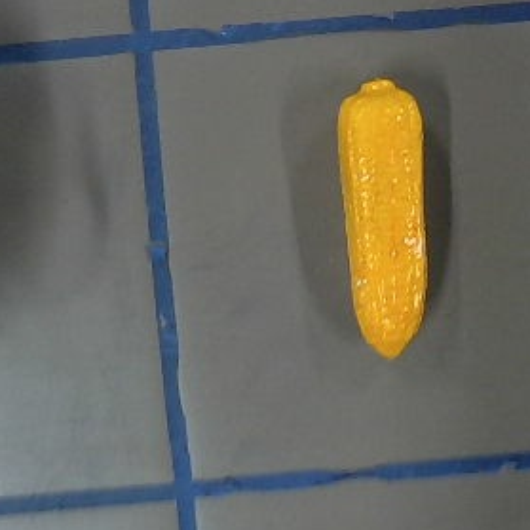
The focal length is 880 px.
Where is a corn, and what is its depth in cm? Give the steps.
Position in the image: (378, 118)
Opposite edges: (379, 80), (387, 357)
Span in pixels = sqrt((387 - 379)^2 + (357 - 80)^2) = 277 px
Physical span ≈ 14.0 cm
Distance from the camera = focal length * physical span / span in pixels = 880 * 14.0 / 277 = 44.5 cm
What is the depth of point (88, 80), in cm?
45.7
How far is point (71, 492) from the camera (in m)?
0.478
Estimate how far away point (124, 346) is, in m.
0.471
